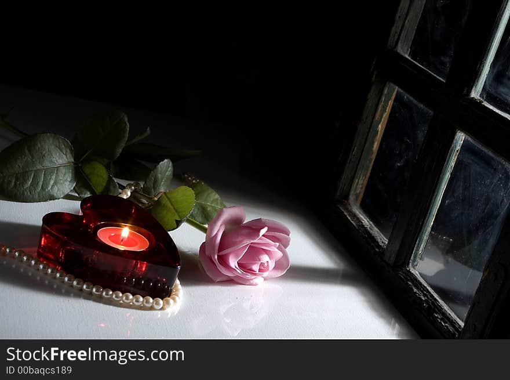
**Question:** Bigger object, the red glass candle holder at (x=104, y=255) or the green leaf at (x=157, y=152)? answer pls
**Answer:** The red glass candle holder, by longest dimension.

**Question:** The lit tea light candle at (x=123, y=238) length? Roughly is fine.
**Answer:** Around 0.04 meters, longest side.

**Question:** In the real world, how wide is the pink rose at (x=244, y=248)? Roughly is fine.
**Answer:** I'd say 0.06 meters.

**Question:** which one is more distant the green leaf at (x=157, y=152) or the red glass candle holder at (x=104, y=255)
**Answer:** I think the green leaf.

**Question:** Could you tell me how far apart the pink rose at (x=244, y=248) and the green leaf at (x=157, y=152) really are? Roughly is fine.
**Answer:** About 0.19 meters.

